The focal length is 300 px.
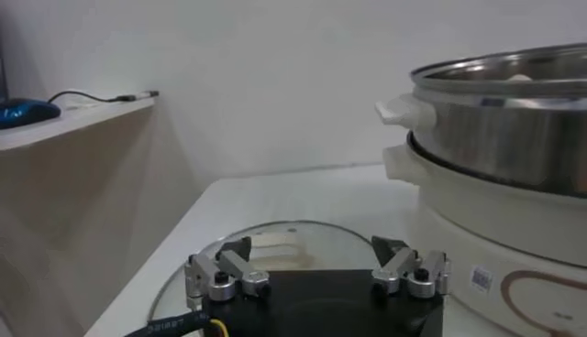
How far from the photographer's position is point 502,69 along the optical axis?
0.384m

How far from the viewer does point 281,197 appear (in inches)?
22.80

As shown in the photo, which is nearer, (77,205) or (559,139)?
(559,139)

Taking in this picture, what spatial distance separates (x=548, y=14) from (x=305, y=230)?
58.6 cm

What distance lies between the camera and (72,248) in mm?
825

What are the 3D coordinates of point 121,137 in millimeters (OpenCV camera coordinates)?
(-410, -79, 701)

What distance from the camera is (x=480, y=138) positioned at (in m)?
0.224

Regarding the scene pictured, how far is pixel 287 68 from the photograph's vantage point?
0.620m

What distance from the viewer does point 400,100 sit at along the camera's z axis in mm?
305

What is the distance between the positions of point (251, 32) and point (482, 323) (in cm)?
59.2

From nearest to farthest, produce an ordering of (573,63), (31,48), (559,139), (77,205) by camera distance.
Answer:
1. (559,139)
2. (573,63)
3. (31,48)
4. (77,205)

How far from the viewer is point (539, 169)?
0.647 feet

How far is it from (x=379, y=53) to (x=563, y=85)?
1.506 feet

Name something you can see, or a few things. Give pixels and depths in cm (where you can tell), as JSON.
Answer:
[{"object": "steamer", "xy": [514, 128], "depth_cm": 20.1}, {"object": "glass lid", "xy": [284, 240]}]

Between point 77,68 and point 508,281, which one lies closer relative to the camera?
point 508,281

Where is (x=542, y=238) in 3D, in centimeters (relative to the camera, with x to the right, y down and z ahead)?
(17.6, 4.8, 21.4)

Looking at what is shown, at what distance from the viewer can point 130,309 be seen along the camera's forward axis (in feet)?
1.161

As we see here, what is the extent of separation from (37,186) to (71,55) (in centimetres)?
35.7
